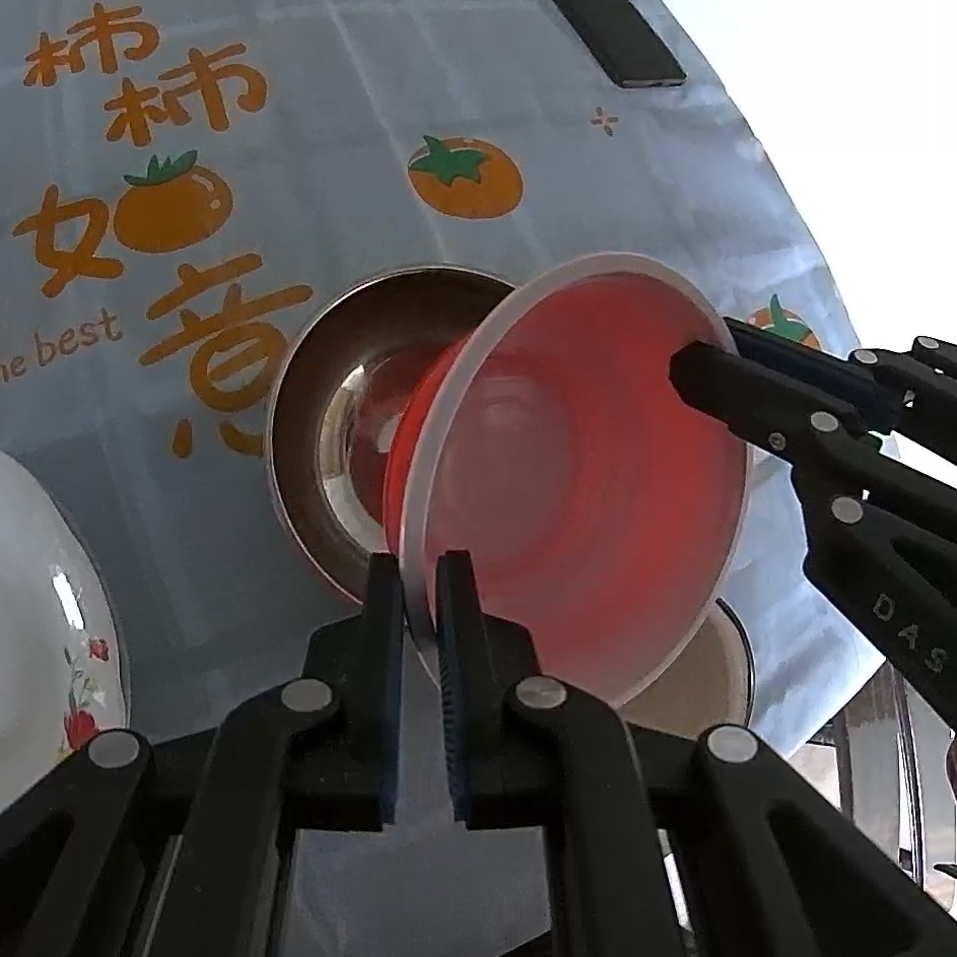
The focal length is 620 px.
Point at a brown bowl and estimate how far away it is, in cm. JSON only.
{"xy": [345, 382], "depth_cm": 22.2}
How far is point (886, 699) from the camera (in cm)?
71.7
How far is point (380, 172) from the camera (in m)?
0.296
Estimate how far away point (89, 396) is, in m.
0.234
